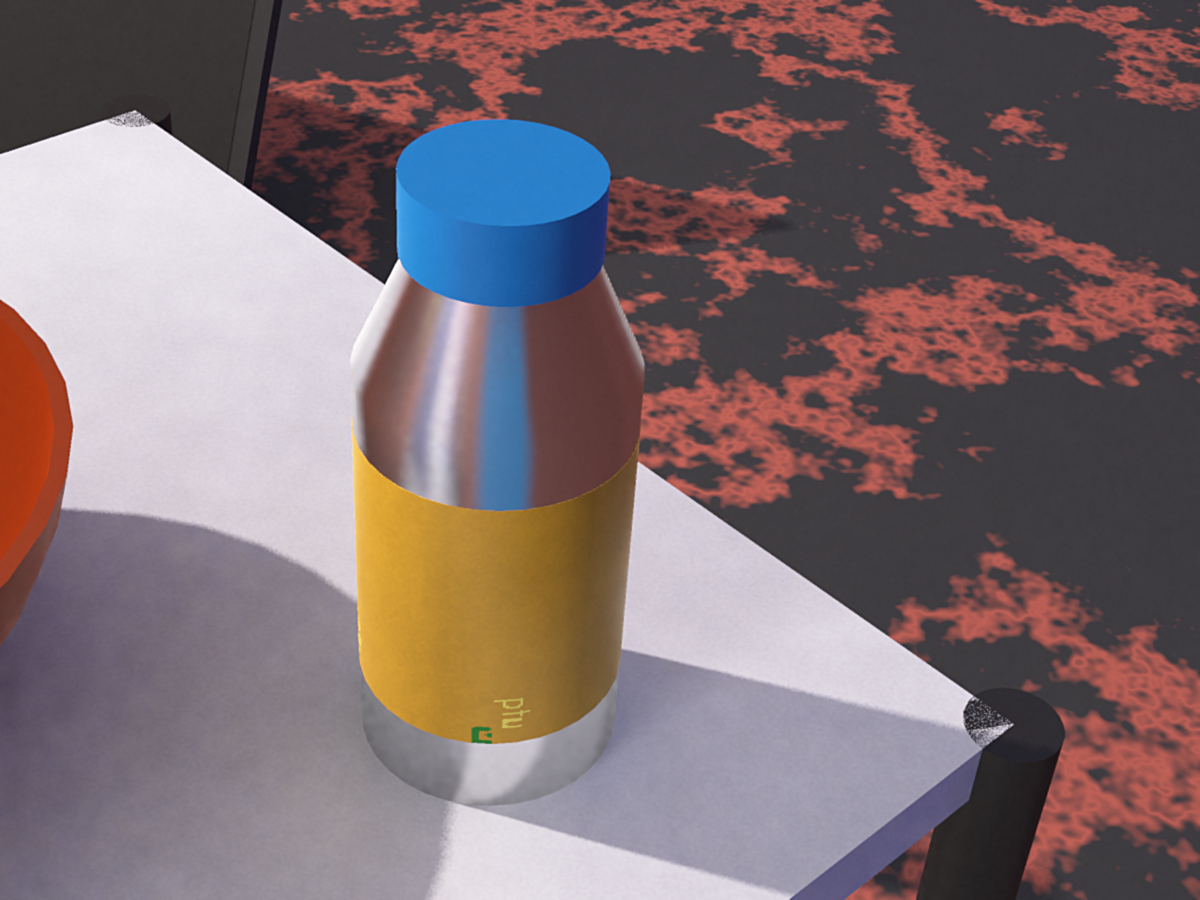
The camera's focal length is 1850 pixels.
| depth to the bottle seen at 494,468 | 264 mm |
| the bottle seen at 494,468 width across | 43 mm |
